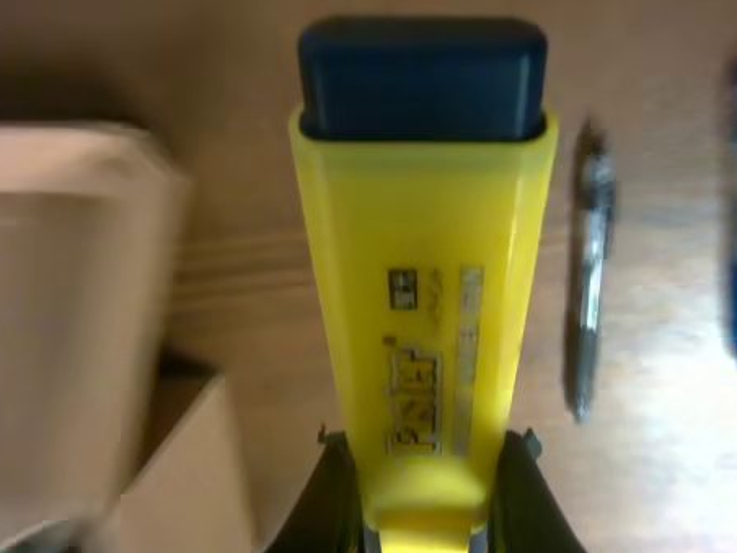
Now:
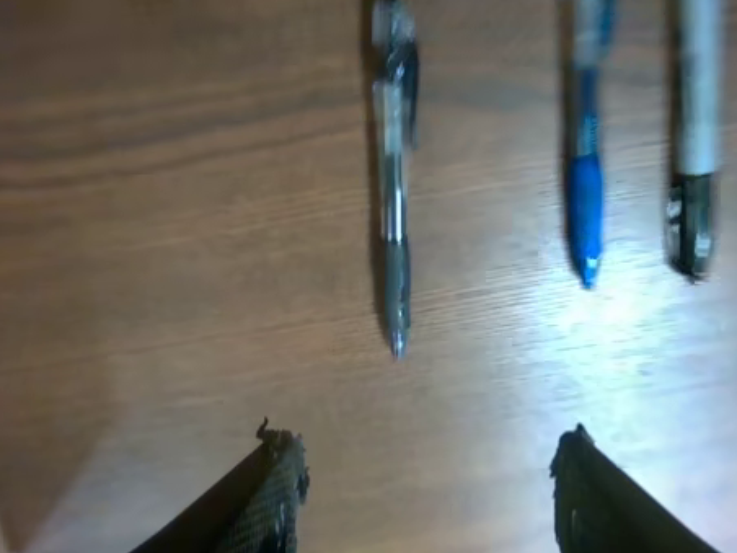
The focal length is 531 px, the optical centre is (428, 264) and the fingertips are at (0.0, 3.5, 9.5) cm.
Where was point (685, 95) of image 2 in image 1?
out of view
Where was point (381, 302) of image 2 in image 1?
[571, 376]
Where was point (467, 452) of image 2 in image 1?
[628, 510]
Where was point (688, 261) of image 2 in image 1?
out of view
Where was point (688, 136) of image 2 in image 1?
out of view
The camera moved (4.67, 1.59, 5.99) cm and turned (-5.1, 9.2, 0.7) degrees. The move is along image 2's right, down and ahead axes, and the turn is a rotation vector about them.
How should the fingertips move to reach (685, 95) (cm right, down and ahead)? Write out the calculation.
In image 1: out of view, so can't triangulate
Depth by eye ≈ 18.6 cm
Right of the camera = (x - centre x) * depth / focal length = (685 - 428) * 18.6 / 531 = 9.0 cm
Down from the camera = (y - centre y) * depth / focal length = (95 - 264) * 18.6 / 531 = -5.9 cm
Offset = (right, down, depth) - fingertips = (9.0, -5.9, 18.6) - (0.0, 3.5, 9.5) = (9.0, -9.4, 9.1) cm
Would closing now pinch that exact spot? no
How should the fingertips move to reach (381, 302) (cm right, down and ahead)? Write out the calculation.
In image 1: (571, 376)
Lens distortion: small
Corrected for the turn = (571, 376) rotated by (5.1, -9.2, -0.7) degrees = (482, 324)
Disparity in x = 482 - 381 = 101 px
Pixels from centre = 482 - 428 = 54 px
Depth = (focal length * move right - pixels from centre * move ahead) / disparity = (531 * 4.67 - 54 * 5.99) / 101 = (2479.77 - 323.46) / 101 = 2156.31 / 101 = 21.3 cm
Right of the camera = (x - centre x) * depth / focal length = (381 - 428) * 21.3 / 531 = -1.9 cm
Down from the camera = (y - centre y) * depth / focal length = (302 - 264) * 21.3 / 531 = 1.5 cm
Offset = (right, down, depth) - fingertips = (-1.9, 1.5, 21.3) - (0.0, 3.5, 9.5) = (-1.9, -2.0, 11.8) cm
Would closing now pinch that exact spot? no
